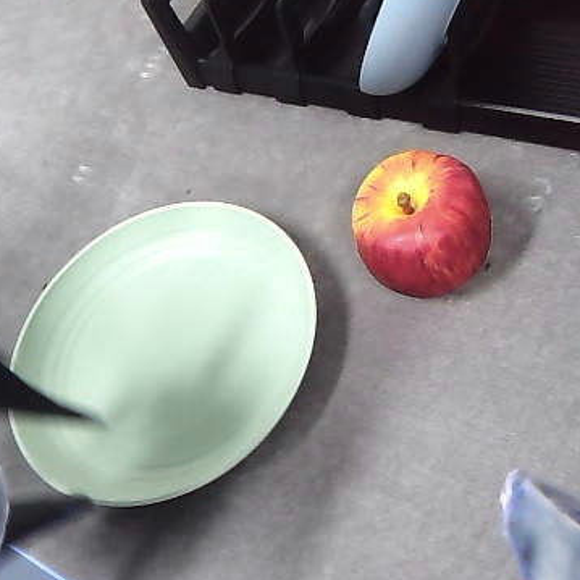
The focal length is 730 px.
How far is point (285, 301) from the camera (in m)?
0.425
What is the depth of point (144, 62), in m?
0.596
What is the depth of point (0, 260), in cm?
54.5
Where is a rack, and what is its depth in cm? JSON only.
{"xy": [538, 79], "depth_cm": 43.8}
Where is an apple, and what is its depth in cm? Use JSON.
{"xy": [424, 223], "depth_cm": 35.1}
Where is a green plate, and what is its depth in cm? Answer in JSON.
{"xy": [175, 346], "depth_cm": 45.2}
